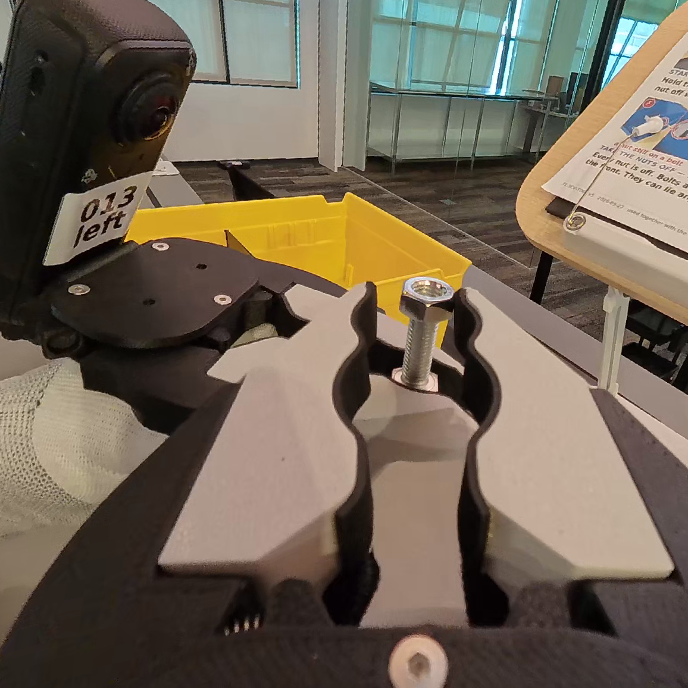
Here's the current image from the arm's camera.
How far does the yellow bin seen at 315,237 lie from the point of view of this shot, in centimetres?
54.5
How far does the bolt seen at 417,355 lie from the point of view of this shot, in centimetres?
15.6
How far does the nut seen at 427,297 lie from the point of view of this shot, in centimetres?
14.3
